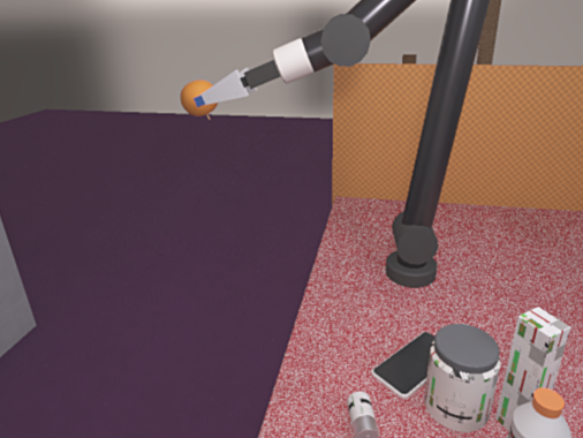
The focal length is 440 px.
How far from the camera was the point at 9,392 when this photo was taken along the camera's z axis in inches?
62.20

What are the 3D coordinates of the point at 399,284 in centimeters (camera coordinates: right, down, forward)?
(22.3, 13.4, 90.3)

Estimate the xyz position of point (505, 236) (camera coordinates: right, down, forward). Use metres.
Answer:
(0.536, 0.045, 1.075)

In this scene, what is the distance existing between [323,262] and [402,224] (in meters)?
0.212

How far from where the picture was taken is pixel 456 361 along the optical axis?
0.553m

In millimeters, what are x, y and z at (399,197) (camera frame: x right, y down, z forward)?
(322, -64, 1292)

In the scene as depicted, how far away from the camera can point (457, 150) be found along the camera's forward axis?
1194 millimetres

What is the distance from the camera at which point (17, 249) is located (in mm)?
2487

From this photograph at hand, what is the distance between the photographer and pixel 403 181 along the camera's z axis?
126.7cm

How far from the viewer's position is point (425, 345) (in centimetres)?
73.7

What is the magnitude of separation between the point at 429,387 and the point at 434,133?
42.8cm

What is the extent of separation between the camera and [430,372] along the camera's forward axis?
0.602 m

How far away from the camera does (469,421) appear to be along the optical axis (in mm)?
581

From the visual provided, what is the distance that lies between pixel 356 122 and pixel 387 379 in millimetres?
754

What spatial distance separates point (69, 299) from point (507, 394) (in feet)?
6.425

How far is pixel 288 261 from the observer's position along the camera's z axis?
2.277 metres

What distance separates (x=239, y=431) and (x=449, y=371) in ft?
3.331

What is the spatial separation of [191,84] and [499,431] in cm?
72.7
